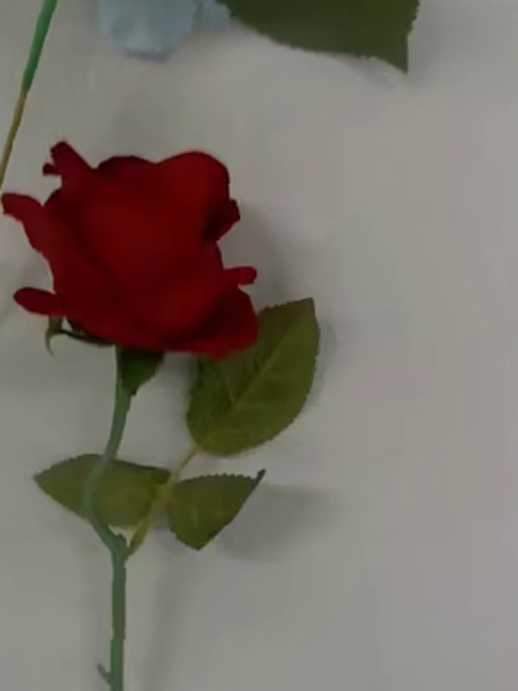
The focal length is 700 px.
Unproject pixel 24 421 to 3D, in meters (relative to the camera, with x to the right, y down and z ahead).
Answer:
(-0.101, 0.033, 0.296)

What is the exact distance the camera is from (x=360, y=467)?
0.271 m

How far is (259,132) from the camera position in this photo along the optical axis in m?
0.265

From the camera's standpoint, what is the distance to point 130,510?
0.283 m

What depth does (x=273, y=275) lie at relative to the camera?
10.63 inches

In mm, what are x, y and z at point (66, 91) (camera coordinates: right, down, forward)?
(-77, -101, 277)

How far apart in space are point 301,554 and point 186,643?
0.066m

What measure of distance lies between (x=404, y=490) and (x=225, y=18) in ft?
0.626

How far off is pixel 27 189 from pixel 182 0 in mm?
96

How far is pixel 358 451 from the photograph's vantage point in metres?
0.271

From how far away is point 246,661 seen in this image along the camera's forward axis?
0.289 meters

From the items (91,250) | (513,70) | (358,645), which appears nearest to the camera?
(91,250)

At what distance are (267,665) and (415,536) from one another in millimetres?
83

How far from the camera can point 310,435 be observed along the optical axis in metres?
0.274

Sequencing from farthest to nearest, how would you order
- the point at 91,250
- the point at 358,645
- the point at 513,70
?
the point at 358,645 > the point at 513,70 > the point at 91,250

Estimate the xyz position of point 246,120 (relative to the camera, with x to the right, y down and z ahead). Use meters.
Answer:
(-0.005, -0.085, 0.266)

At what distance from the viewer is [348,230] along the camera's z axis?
26.3cm

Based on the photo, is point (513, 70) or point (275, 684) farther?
point (275, 684)

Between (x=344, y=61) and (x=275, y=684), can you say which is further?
(x=275, y=684)

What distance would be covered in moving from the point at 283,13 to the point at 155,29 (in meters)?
0.050

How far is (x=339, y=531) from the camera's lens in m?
0.276

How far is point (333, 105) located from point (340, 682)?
22.6 centimetres
